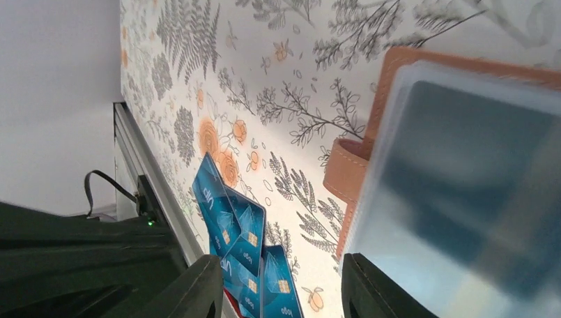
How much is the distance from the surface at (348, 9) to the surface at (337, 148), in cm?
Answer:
about 6.3cm
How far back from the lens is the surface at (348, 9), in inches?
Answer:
about 5.3in
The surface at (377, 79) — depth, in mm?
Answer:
about 127mm
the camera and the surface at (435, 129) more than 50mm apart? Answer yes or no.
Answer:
yes
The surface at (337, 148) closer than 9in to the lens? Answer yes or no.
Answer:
yes
